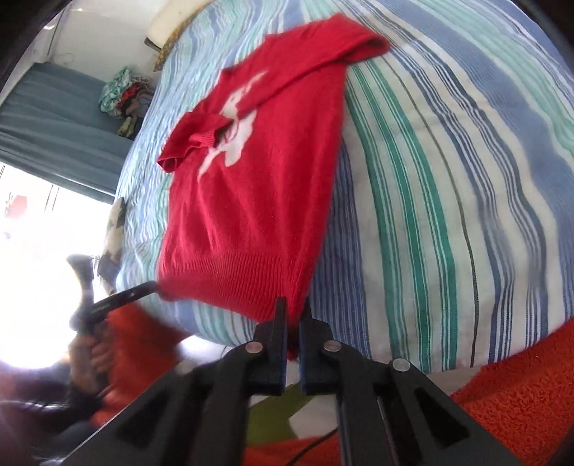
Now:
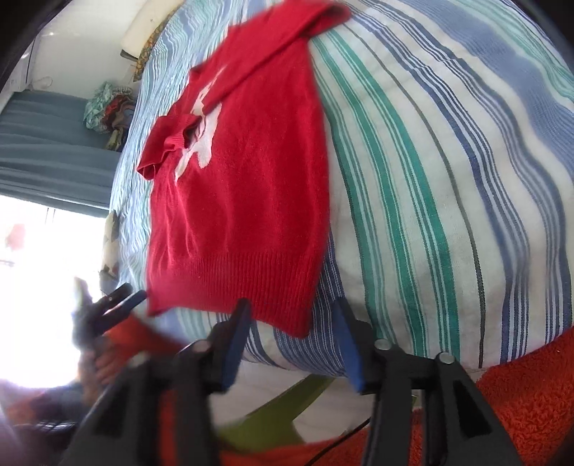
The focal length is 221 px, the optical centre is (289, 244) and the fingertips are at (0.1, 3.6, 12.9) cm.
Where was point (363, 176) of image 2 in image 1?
[391, 203]
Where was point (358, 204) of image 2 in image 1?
[385, 226]
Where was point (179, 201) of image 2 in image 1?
[200, 197]
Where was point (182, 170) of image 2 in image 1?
[206, 167]
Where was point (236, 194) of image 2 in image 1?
[259, 196]
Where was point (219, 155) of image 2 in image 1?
[247, 158]
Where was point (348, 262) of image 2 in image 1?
[372, 272]
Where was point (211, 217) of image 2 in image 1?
[233, 216]
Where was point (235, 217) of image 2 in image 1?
[256, 219]
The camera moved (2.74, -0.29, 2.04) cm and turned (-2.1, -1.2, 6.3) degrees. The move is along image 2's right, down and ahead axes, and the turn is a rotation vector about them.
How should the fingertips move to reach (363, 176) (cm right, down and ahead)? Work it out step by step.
Match in image 1: (391, 203)
Lens distortion: too large to triangulate
Depth by eye ≈ 11.3 cm
Right of the camera ≈ 4.1 cm
Down from the camera ≈ -3.8 cm
From the fingertips = (right, down, depth) - fingertips = (4.1, -3.8, 11.3) - (0.1, 3.6, 12.9) = (4.0, -7.4, -1.6) cm
Would closing now pinch that exact spot? no
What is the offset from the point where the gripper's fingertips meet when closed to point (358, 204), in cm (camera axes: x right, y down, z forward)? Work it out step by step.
Match in image 1: (385, 226)
Lens distortion: too large to triangulate
Depth by eye ≈ 11.4 cm
Right of the camera = (x - centre x) · depth / focal length = (358 - 289) · 11.4 / 221 = 3.6 cm
Down from the camera = (y - centre y) · depth / focal length = (204 - 244) · 11.4 / 221 = -2.1 cm
From the fingertips = (right, down, depth) - fingertips = (3.6, -2.1, 11.4) - (0.1, 3.6, 12.9) = (3.5, -5.7, -1.5) cm
Would closing now pinch that exact spot? no
